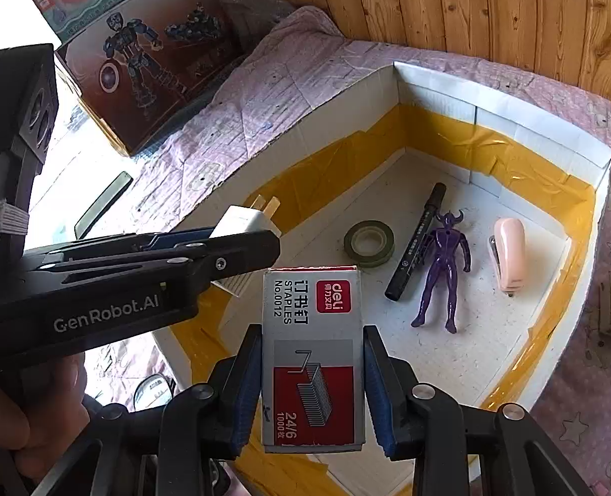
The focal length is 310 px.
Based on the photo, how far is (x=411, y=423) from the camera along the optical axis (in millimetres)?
68

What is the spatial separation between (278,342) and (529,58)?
61.8 centimetres

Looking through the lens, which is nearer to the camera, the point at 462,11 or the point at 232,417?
the point at 232,417

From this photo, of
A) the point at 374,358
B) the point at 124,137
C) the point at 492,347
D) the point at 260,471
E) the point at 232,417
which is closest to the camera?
the point at 232,417

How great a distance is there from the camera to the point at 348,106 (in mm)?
253

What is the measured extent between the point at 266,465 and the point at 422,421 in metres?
0.10

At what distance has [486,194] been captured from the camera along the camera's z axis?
0.28 metres

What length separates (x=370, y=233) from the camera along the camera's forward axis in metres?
0.29

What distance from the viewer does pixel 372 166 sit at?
12.62 inches

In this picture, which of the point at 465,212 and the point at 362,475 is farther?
the point at 465,212

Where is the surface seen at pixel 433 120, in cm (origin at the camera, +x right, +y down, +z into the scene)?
(12.8, -13.0, 27.5)

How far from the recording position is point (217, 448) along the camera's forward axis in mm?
63

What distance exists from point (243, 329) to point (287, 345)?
7.39 inches

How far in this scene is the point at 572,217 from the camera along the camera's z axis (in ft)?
0.66

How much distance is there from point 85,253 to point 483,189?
34.7cm

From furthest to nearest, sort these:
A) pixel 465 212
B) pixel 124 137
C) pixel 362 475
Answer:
pixel 124 137 > pixel 465 212 > pixel 362 475

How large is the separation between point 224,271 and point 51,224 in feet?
2.66

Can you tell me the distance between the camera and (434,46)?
494 mm

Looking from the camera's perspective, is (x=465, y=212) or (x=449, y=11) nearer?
(x=465, y=212)

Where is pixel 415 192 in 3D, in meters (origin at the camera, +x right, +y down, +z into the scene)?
(0.118, -0.060, 0.313)

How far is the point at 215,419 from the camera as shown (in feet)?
0.23

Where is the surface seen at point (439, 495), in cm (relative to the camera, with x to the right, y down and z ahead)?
(2.6, 4.8, 4.1)

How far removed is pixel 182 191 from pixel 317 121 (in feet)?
0.95
